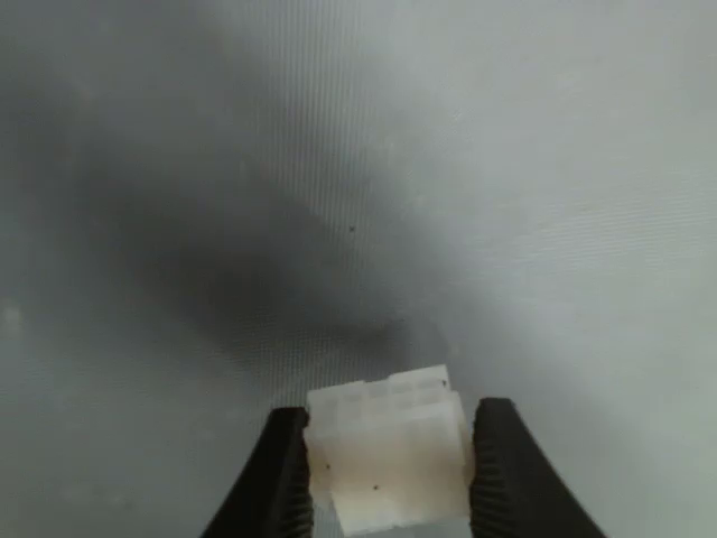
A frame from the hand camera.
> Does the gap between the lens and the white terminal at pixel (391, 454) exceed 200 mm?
No.
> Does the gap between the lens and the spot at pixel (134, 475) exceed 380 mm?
No.
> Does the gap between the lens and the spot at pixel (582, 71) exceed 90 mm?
Yes.
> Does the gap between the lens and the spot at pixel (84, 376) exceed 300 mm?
No.
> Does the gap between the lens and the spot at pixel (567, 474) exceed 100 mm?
Yes.
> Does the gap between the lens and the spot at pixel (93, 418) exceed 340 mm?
No.
